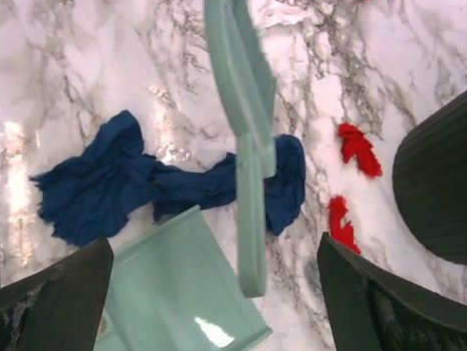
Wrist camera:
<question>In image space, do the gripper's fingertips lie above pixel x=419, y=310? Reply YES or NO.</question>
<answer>YES.</answer>
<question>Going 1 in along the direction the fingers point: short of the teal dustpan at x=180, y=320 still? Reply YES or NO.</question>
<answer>YES.</answer>
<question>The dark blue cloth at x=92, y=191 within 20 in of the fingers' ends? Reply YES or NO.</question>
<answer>YES.</answer>
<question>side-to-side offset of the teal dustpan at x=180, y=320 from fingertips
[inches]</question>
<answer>1.5 in left.</answer>
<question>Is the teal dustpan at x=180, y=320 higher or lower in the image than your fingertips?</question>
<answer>Lower.</answer>
